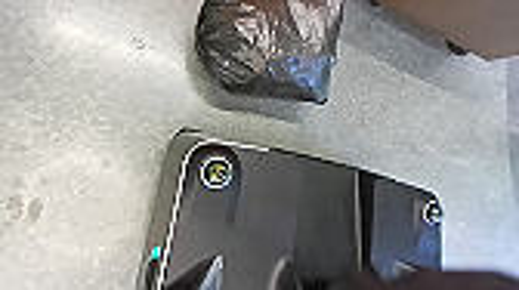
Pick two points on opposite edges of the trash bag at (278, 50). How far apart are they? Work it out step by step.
Physical size ≈ 32.2 cm
Edges: (199, 50), (335, 50)
Size in the image = 335 − 199 = 136 px
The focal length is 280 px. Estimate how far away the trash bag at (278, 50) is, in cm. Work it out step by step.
Depth = focal length × physical size / size in the image = 280 × 32.2 / 136 = 66.3 cm
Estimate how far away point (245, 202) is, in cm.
49.9
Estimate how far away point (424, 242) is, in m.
0.676
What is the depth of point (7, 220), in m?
0.624
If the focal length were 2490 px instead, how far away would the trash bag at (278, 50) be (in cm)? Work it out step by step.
Depth = focal length × physical size / size in the image = 2490 × 32.2 / 136 = 589.5 cm
